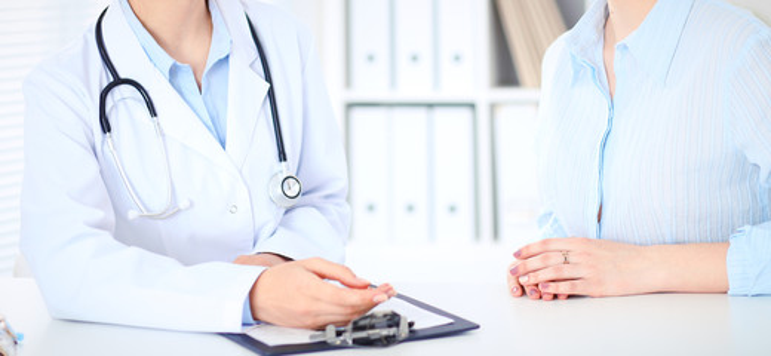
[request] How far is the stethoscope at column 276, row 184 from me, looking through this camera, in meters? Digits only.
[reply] 1.58
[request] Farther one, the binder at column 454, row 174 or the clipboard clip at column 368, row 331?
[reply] binder
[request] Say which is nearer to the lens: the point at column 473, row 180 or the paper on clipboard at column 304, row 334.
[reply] paper on clipboard at column 304, row 334
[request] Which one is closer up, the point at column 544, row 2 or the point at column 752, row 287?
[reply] point at column 752, row 287
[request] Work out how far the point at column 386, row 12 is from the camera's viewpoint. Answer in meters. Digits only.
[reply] 2.73
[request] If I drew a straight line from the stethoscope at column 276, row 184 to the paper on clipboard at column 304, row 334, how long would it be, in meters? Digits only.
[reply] 0.36
